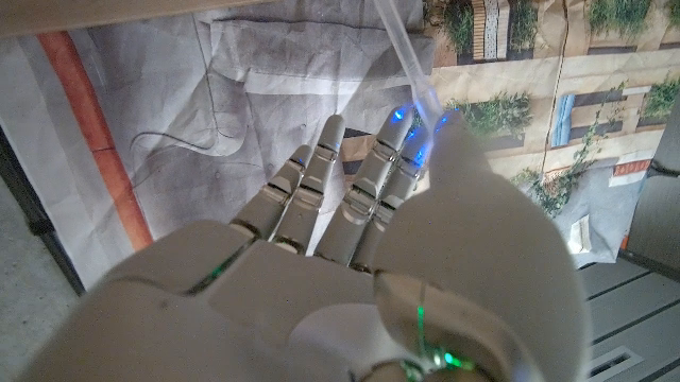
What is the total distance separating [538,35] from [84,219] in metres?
1.02

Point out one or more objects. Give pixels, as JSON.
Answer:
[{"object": "pipette", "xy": [406, 53]}]

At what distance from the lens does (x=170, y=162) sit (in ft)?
1.50

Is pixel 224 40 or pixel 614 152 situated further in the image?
pixel 614 152

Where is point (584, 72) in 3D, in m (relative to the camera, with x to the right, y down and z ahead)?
(0.607, -0.296, 0.596)

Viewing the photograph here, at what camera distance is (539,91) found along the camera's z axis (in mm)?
577

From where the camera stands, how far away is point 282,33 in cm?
44.2

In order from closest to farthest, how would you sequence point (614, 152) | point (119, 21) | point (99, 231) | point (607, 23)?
point (119, 21) < point (99, 231) < point (607, 23) < point (614, 152)

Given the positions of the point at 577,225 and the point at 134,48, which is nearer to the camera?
the point at 134,48

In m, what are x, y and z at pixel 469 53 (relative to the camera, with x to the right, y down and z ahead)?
(0.270, -0.292, 0.512)

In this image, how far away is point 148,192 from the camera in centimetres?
46.4

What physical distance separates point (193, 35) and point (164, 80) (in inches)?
3.57

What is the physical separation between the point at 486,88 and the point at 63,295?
0.97 m

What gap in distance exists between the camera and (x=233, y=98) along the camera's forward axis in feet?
1.48

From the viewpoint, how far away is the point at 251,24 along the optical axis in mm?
429

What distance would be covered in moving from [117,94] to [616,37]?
1.12 meters

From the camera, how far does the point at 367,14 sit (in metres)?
0.47

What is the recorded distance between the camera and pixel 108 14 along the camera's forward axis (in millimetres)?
352
